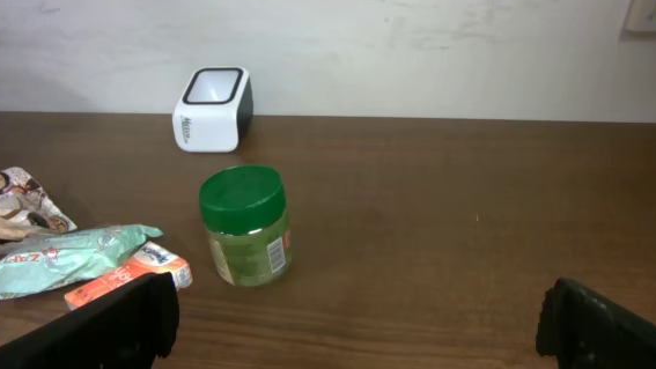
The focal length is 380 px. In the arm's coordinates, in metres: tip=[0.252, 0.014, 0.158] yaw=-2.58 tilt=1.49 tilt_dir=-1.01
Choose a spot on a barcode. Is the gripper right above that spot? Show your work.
Barcode: at (275, 249)
Spot straight below the gripper: below the picture
Offset right in the picture ~ -0.068 m
Offset up in the picture ~ 0.164 m
Picture right, in the arm's axes = (cos(yaw), sin(yaw)) = (cos(-2.58), sin(-2.58)) = (-0.846, -0.533)
Picture up, in the arm's axes = (-sin(yaw), cos(yaw)) = (0.533, -0.846)
Move = offset right * picture right + offset up * picture up = -0.068 * (-0.846, -0.533) + 0.164 * (0.533, -0.846) = (0.145, -0.103) m
Target = tip + move = (0.252, 0.014) + (0.145, -0.103) = (0.397, -0.089) m
Distance to move = sqrt(0.145**2 + (-0.103)**2) = 0.178 m
Lined up (within 0.02 m)? 0.178 >= 0.02, so no
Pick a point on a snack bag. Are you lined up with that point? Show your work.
Snack bag: at (49, 263)
Spot straight below the gripper: below the picture
Offset right in the picture ~ -0.246 m
Offset up in the picture ~ 0.151 m
Picture right, in the arm's axes = (cos(yaw), sin(yaw)) = (cos(-2.58), sin(-2.58)) = (-0.846, -0.533)
Picture up, in the arm's axes = (-sin(yaw), cos(yaw)) = (0.533, -0.846)
Move = offset right * picture right + offset up * picture up = -0.246 * (-0.846, -0.533) + 0.151 * (0.533, -0.846) = (0.289, 0.003) m
Target = tip + move = (0.252, 0.014) + (0.289, 0.003) = (0.541, 0.017) m
Distance to move = sqrt(0.289**2 + 0.003**2) = 0.289 m
Lined up (within 0.02 m)? 0.289 >= 0.02, so no
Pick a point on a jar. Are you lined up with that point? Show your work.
Jar: at (242, 193)
Spot straight below the gripper: below the picture
Offset right in the picture ~ -0.089 m
Offset up in the picture ~ 0.174 m
Picture right, in the arm's axes = (cos(yaw), sin(yaw)) = (cos(-2.58), sin(-2.58)) = (-0.846, -0.533)
Picture up, in the arm's axes = (-sin(yaw), cos(yaw)) = (0.533, -0.846)
Move = offset right * picture right + offset up * picture up = -0.089 * (-0.846, -0.533) + 0.174 * (0.533, -0.846) = (0.168, -0.100) m
Target = tip + move = (0.252, 0.014) + (0.168, -0.100) = (0.420, -0.086) m
Distance to move = sqrt(0.168**2 + (-0.100)**2) = 0.196 m
Lined up (within 0.02 m)? 0.196 >= 0.02, so no
